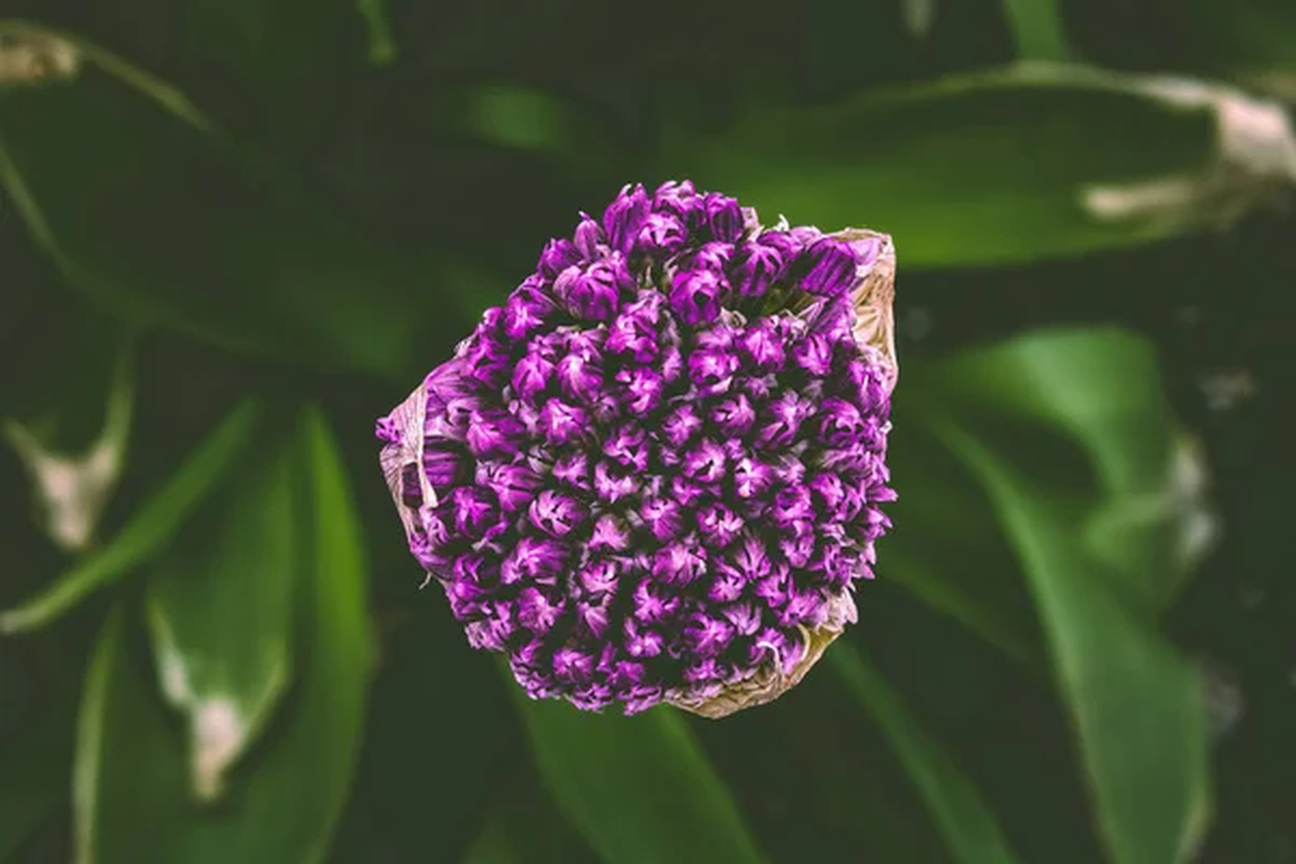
[INFO] required jaw opening for the green leaf @ (230, 616): 0.043 metres
